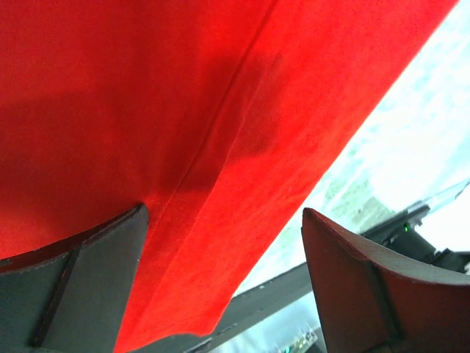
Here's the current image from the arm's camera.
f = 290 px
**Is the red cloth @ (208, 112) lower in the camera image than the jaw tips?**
No.

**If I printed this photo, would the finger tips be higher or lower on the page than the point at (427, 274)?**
Higher.

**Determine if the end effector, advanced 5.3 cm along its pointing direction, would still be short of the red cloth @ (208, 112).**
No.

